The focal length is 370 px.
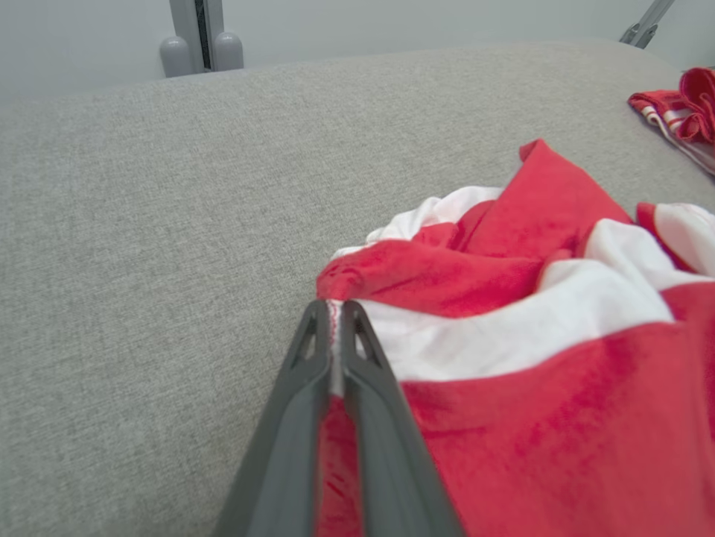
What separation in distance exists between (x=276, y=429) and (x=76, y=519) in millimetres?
96

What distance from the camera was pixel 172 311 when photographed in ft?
0.476

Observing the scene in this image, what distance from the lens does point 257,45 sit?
0.560 m

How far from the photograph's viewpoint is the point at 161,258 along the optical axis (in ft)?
0.518

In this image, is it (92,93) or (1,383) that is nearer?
(1,383)

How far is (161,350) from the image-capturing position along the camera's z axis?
0.136 metres

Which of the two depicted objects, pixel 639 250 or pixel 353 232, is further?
pixel 353 232

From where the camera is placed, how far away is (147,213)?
6.73 inches

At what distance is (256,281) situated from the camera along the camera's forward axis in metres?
0.159

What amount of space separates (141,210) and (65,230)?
0.109 feet

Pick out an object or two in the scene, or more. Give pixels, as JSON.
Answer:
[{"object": "garment", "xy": [537, 358]}]

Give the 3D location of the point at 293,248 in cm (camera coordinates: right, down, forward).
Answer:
(-3.0, -0.9, 17.2)

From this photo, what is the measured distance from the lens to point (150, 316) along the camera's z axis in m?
0.142

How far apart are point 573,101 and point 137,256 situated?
1.123ft

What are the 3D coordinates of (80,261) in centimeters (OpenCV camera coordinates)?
(-11.9, -0.3, 15.1)

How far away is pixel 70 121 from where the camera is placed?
20.9 centimetres

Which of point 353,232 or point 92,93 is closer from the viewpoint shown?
point 353,232

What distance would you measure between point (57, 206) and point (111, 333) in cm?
7.8
